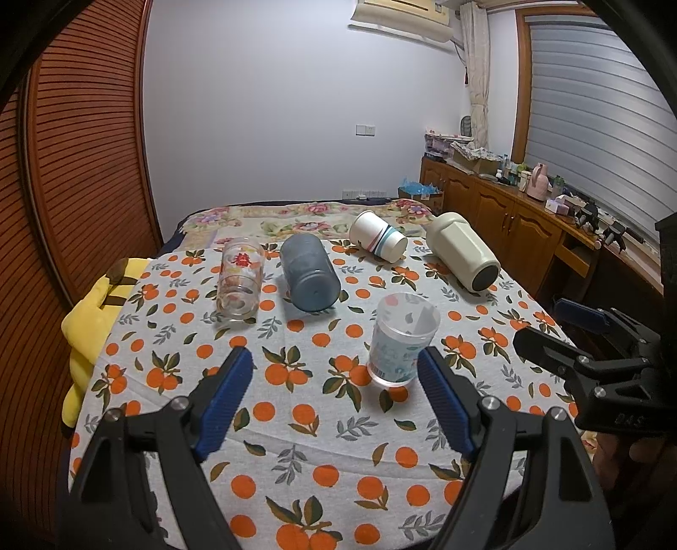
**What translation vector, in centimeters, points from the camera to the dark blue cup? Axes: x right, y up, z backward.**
(-3.1, 1.0, -30.2)

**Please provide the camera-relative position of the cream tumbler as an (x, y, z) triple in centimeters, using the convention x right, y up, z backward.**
(19.7, 4.6, -37.5)

